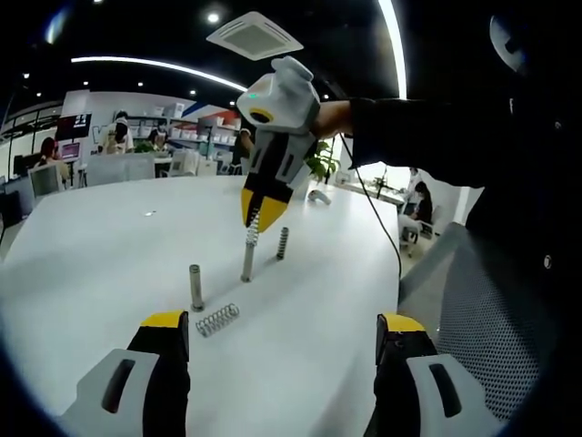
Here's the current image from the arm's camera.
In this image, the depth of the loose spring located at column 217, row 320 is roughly 19 cm.
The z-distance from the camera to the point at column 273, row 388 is 12 cm.
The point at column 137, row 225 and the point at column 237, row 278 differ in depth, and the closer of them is the point at column 237, row 278.
